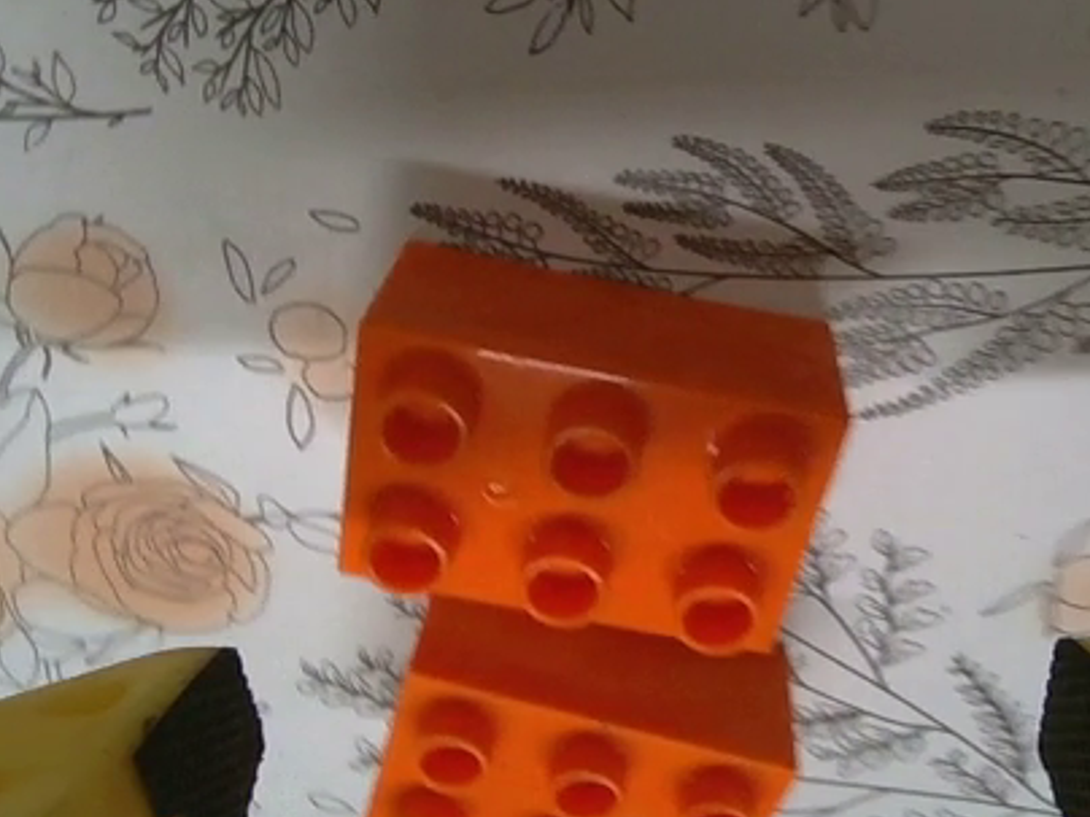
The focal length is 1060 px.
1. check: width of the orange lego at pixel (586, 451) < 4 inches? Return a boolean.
true
